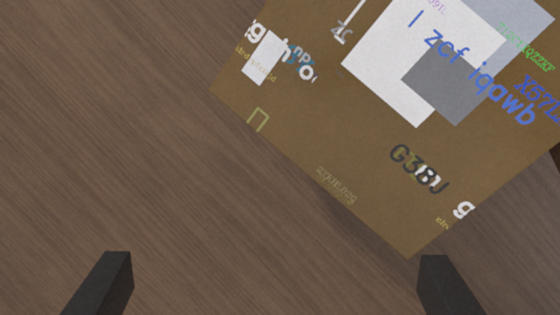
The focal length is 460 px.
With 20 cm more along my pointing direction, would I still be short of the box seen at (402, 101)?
no
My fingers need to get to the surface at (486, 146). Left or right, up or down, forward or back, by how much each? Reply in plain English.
Estimate: 8.8 cm right, 1.1 cm up and 7.2 cm forward.
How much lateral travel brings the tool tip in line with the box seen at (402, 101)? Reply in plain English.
Estimate: 5.4 cm right.
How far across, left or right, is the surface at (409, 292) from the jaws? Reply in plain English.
Best guess: 8.8 cm right.
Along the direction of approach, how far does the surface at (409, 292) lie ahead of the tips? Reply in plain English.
Estimated 14.2 cm.
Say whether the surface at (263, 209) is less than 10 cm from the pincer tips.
no
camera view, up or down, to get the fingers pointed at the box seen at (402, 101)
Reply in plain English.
Move the hand up.
